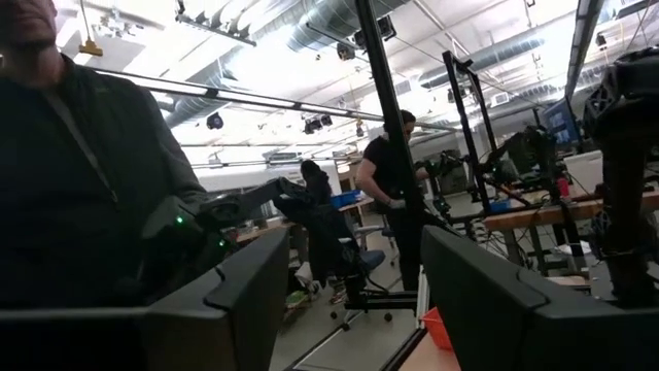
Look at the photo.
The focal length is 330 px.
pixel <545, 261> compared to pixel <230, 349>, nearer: pixel <230, 349>
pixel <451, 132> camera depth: 5.07m
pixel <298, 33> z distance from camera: 3.05m
